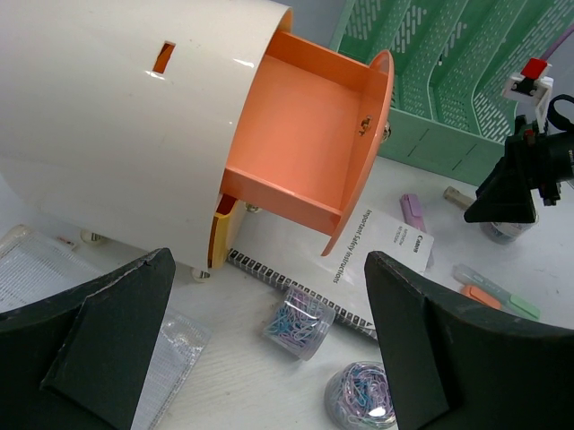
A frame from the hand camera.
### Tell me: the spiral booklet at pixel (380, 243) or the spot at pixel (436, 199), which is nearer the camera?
spiral booklet at pixel (380, 243)

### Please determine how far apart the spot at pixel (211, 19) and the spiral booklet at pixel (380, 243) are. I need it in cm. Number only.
34.4

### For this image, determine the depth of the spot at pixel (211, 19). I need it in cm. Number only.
22.8

